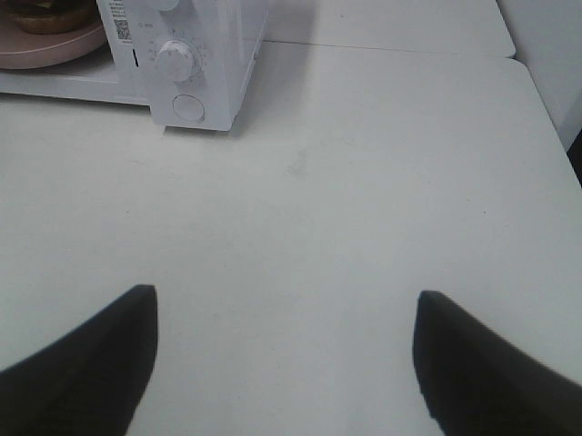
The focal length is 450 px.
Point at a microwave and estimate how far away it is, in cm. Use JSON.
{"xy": [178, 58], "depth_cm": 45.0}
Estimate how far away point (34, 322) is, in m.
0.38
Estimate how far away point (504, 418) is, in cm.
8.0
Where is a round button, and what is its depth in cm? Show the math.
Location: (188, 108)
Edges: (172, 106), (203, 108)
Span in pixels = √((203 − 172)² + (108 − 106)²) = 31 px
Real span ≈ 3.5 cm
Distance from the camera = focal length × real span ÷ span in pixels = 450 × 3.5 ÷ 31 = 50.8 cm
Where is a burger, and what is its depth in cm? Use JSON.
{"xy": [43, 17], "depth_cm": 54.2}
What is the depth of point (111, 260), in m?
0.42
